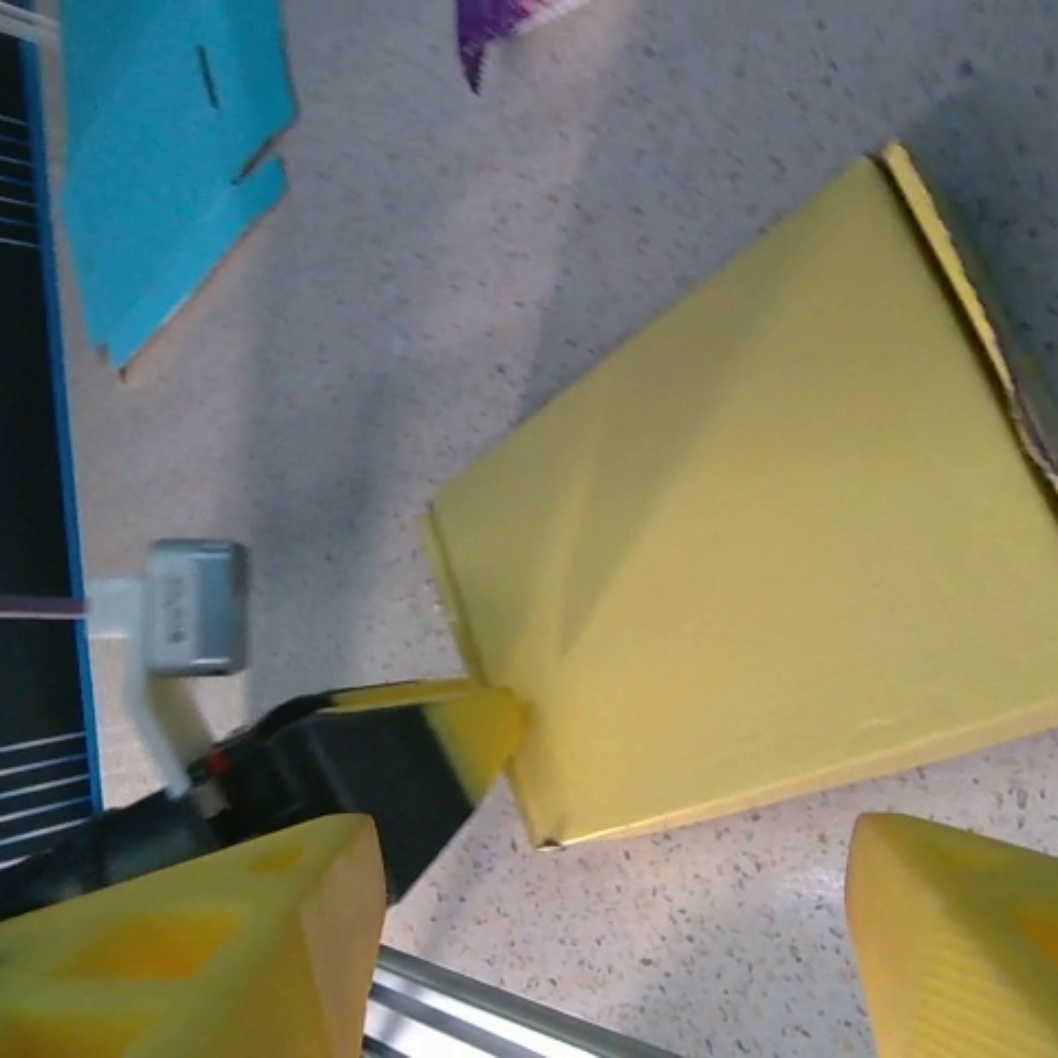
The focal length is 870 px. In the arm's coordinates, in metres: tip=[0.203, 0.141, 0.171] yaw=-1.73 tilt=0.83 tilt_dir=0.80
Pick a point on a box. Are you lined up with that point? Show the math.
Box: pixel (801, 552)
Going straight down, the gripper lands at: (1007, 683)
Error right in the image ≈ -0.050 m
Error up in the image ≈ 0.028 m
Image right, in the arm's axes = (cos(yaw), sin(yaw)) = (cos(-1.73), sin(-1.73)) = (-0.159, -0.987)
Image up, in the arm's axes = (-sin(yaw), cos(yaw)) = (0.987, -0.159)
Move = error right × image right + error up × image up = -0.050 × (-0.159, -0.987) + 0.028 × (0.987, -0.159) = (0.036, 0.045) m
Target = tip + move = (0.203, 0.141) + (0.036, 0.045) = (0.239, 0.186) m
Length of the move = √(0.036² + 0.045²) = 0.058 m
Lined up (within 0.02 m)? 0.058 ≥ 0.02, so no
